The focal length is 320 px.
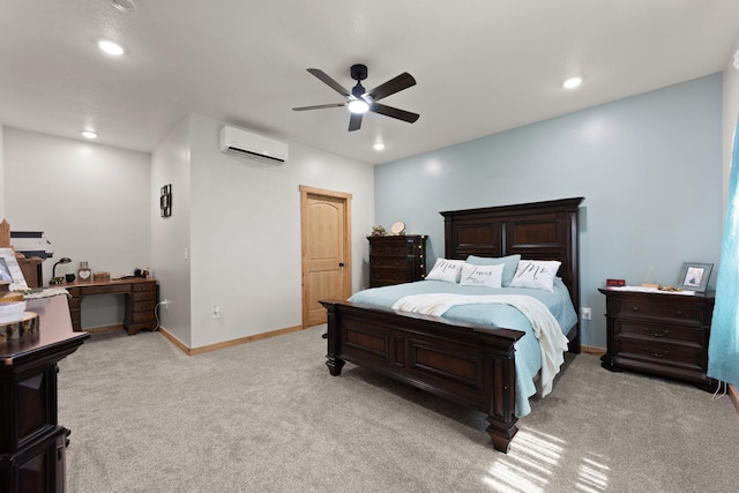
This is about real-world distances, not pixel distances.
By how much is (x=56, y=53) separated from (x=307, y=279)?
341 cm

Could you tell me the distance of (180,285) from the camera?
386 centimetres

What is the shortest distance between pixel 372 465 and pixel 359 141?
3909 millimetres

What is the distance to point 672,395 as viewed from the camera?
2518mm

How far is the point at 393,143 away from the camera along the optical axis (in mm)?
4695

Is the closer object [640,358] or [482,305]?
[482,305]

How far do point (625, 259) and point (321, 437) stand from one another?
134 inches

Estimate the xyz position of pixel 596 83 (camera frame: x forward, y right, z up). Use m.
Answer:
(3.02, 2.14, 1.53)

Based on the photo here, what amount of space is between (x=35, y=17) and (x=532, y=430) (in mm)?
4207

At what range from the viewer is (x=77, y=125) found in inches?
154

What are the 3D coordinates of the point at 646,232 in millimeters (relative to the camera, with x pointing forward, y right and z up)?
(3221, 2775, 139)

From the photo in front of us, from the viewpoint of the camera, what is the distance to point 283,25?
7.27 ft

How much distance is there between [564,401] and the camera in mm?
2455

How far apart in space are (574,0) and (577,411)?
9.00 ft

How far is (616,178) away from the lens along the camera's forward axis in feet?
11.1

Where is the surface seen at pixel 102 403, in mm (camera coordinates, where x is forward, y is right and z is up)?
(2494, -2078, -1221)

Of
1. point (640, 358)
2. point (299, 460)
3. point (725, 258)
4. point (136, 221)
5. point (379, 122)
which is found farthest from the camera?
point (136, 221)

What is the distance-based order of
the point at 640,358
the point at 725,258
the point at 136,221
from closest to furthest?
the point at 725,258 → the point at 640,358 → the point at 136,221

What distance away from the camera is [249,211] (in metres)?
4.10

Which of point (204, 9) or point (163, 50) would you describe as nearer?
point (204, 9)

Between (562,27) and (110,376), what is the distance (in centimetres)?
474

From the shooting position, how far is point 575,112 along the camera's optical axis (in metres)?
3.64

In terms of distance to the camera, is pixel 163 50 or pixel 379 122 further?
pixel 379 122
